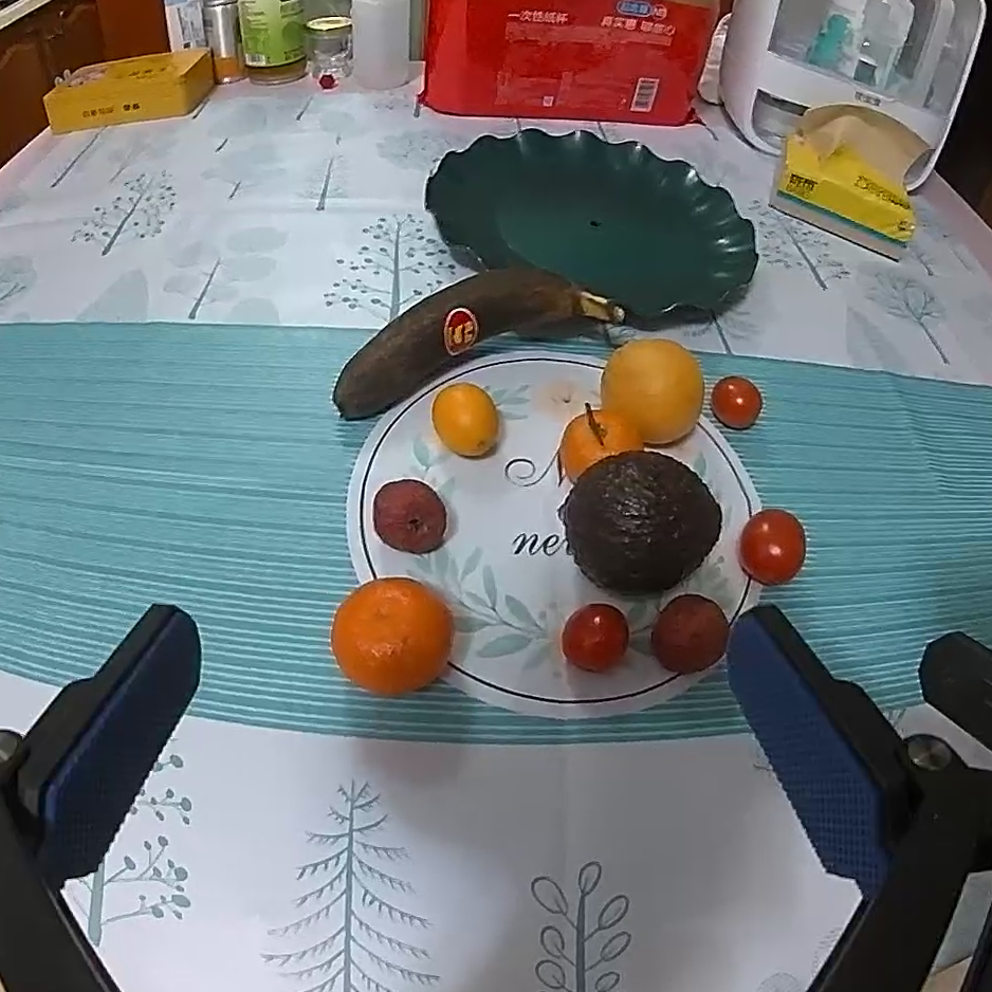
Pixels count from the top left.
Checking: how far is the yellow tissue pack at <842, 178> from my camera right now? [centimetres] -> Approximately 46.5 centimetres
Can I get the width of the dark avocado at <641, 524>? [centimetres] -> Approximately 6.1 centimetres
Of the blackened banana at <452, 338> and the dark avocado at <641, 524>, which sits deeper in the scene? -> The blackened banana
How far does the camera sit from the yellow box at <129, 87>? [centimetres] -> Approximately 55.4 centimetres
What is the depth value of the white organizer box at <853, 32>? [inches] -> Approximately 20.1 inches
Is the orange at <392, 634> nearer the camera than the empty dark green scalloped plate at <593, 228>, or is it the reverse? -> The orange
